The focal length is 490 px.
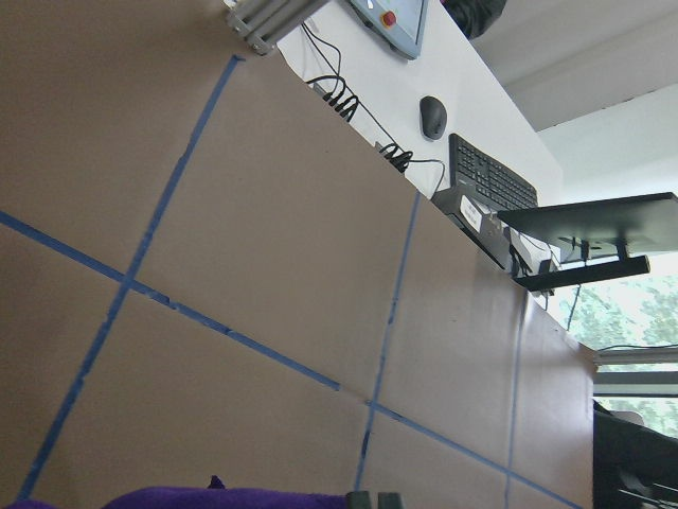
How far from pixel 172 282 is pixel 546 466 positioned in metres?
0.918

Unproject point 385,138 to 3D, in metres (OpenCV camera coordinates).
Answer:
(0.095, -0.247, 1.022)

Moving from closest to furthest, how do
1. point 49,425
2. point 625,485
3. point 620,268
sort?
1. point 49,425
2. point 620,268
3. point 625,485

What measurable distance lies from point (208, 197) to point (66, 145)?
0.160m

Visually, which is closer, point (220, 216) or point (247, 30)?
point (220, 216)

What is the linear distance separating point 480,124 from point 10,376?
48.78 inches

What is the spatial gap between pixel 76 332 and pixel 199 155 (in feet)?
0.815

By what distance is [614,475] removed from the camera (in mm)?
1399

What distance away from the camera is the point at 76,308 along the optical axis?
473 millimetres

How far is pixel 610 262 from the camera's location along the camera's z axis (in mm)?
1107

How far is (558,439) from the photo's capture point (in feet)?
3.686

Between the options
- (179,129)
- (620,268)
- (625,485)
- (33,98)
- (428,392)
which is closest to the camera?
(33,98)

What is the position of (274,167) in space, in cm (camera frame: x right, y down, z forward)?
(-8.9, -12.5, 67.9)

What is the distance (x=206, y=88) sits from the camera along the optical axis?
2.043 ft

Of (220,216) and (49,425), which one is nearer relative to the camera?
(49,425)

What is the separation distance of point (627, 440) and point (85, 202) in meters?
1.506

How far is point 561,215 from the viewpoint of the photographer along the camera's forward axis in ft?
3.226

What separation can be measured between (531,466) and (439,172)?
26.21 inches

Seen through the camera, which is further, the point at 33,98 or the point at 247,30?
the point at 247,30

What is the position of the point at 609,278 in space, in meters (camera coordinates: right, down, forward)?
(0.611, 0.047, 1.113)

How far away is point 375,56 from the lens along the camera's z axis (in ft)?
3.477

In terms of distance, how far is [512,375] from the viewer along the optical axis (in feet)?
3.390

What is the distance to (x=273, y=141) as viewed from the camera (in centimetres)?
68.7
